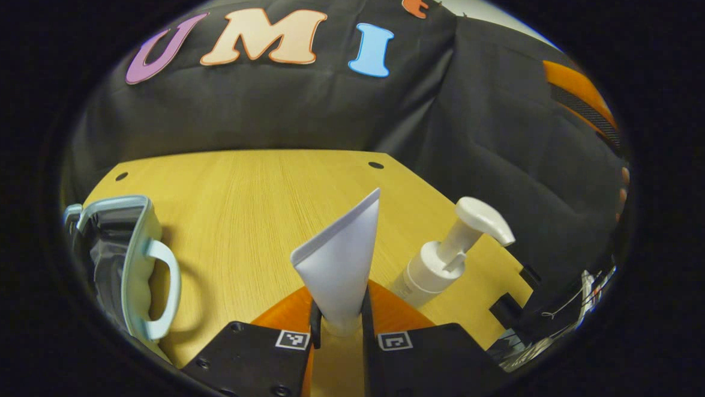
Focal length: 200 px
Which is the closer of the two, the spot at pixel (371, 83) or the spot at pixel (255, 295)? The spot at pixel (255, 295) is nearer the lens.
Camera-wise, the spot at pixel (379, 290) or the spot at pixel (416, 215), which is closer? It looks like the spot at pixel (379, 290) is nearer.
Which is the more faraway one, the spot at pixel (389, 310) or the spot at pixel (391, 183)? The spot at pixel (391, 183) is farther.
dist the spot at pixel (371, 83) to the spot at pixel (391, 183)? I get 16 inches.
